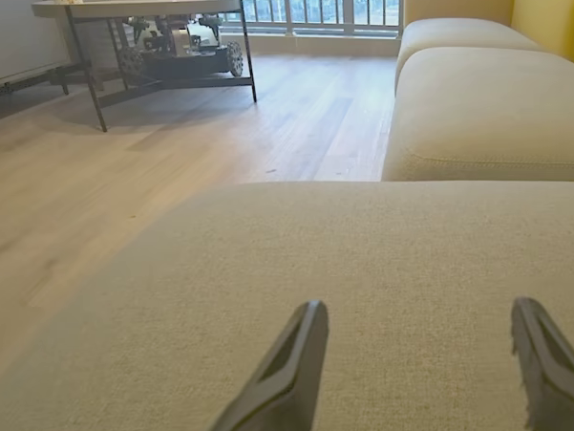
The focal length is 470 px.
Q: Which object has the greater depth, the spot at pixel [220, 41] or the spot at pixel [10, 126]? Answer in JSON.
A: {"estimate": "spot at pixel [220, 41]"}
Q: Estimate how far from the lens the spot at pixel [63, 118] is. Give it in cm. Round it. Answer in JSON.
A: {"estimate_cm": 246}
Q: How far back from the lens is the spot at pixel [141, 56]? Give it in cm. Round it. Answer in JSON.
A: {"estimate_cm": 295}
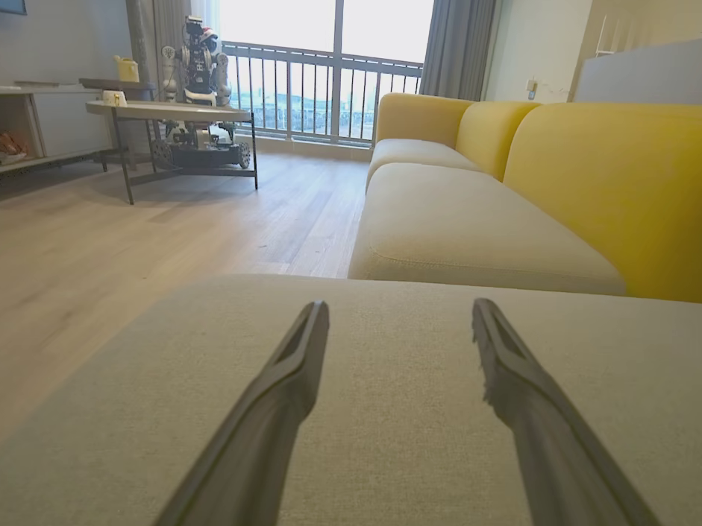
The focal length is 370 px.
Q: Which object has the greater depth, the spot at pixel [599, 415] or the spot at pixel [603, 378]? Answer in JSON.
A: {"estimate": "spot at pixel [603, 378]"}
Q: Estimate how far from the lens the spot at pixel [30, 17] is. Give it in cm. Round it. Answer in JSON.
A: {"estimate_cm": 231}
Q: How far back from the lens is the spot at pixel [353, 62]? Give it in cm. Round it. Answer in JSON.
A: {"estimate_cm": 375}
